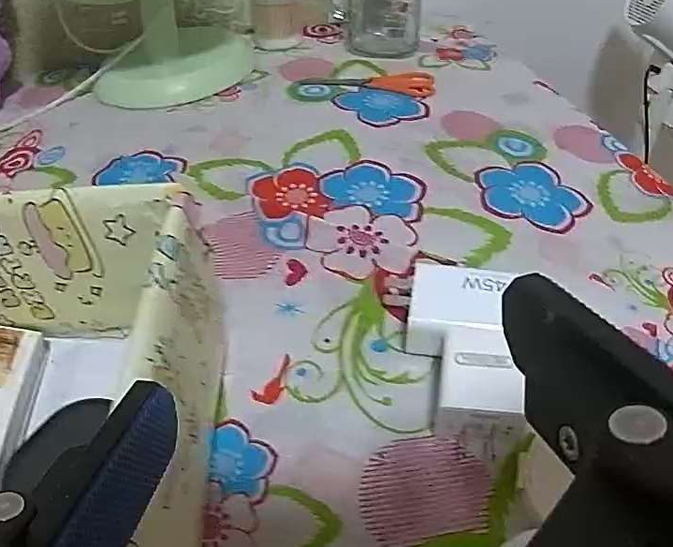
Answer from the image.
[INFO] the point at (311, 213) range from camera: 14.8 in.
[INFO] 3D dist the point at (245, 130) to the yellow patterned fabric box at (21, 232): 10.0 in.
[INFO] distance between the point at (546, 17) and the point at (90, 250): 29.0 in.
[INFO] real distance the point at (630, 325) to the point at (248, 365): 8.2 in.
